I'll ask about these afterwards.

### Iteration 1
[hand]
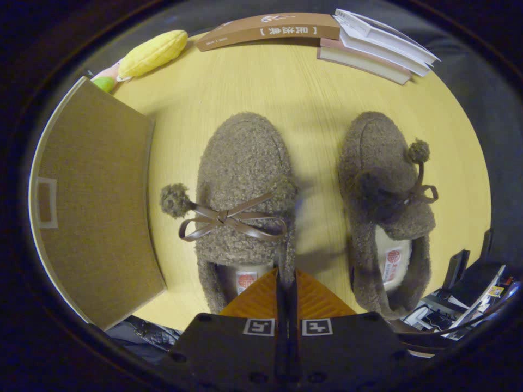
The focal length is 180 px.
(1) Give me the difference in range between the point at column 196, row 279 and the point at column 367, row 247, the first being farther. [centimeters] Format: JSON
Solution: {"result_cm": 6.5}

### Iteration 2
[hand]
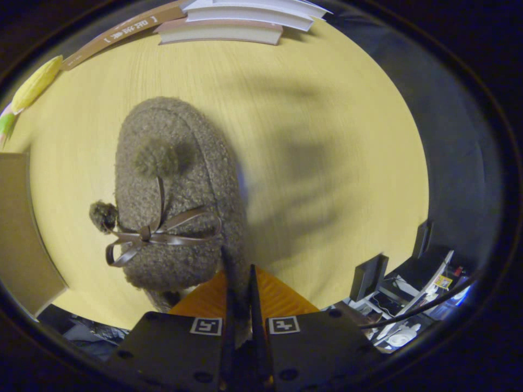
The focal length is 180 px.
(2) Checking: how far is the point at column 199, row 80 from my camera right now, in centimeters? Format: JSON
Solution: {"result_cm": 14.1}
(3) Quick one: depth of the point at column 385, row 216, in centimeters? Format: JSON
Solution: {"result_cm": 20.9}
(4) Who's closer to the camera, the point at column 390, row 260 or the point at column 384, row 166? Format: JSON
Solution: {"result": "point at column 384, row 166"}

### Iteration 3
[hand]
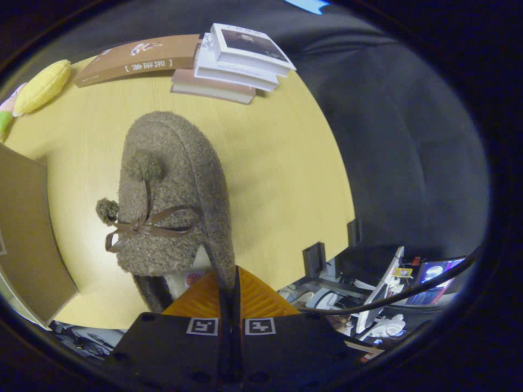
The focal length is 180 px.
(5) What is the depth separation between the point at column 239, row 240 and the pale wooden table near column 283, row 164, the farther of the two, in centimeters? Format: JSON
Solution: {"result_cm": 7.0}

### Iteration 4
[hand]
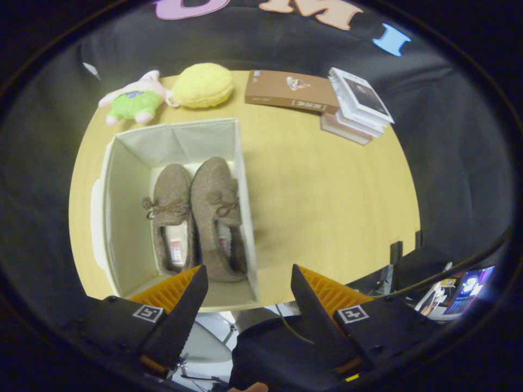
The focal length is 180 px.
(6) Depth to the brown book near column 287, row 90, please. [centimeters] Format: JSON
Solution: {"result_cm": 41.4}

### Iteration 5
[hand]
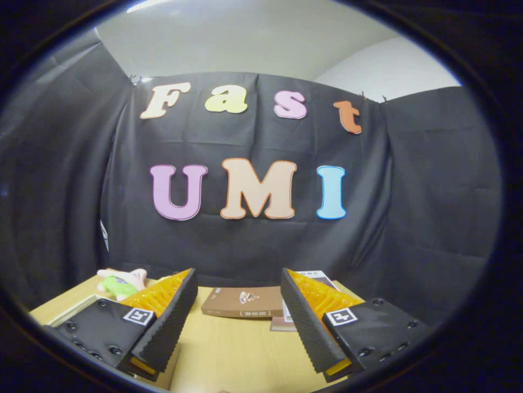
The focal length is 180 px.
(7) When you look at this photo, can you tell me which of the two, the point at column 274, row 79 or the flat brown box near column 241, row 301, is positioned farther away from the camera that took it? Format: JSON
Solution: {"result": "point at column 274, row 79"}
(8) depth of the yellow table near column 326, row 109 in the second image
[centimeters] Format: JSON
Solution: {"result_cm": 17.4}
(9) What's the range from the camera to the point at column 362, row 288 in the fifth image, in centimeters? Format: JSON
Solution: {"result_cm": 87.1}
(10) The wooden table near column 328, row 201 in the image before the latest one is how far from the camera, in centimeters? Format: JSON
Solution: {"result_cm": 41.3}
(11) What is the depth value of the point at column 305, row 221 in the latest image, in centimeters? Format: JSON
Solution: {"result_cm": 88.7}
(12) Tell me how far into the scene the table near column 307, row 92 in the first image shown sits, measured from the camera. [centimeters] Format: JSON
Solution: {"result_cm": 19.3}
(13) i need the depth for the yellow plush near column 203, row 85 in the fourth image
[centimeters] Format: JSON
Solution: {"result_cm": 32.2}
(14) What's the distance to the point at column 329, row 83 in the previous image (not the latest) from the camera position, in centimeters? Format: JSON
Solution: {"result_cm": 44.0}
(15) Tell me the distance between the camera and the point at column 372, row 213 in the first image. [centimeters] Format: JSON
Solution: {"result_cm": 11.1}
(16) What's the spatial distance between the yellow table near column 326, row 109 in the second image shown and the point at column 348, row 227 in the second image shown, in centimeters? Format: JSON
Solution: {"result_cm": 15.8}
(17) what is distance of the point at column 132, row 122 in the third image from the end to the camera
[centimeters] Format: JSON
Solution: {"result_cm": 21.9}
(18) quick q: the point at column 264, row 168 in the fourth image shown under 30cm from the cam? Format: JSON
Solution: {"result": false}
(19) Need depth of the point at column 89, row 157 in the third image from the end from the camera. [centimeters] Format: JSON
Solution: {"result_cm": 17.7}
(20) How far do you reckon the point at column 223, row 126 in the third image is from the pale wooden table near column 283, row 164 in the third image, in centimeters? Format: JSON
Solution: {"result_cm": 14.6}
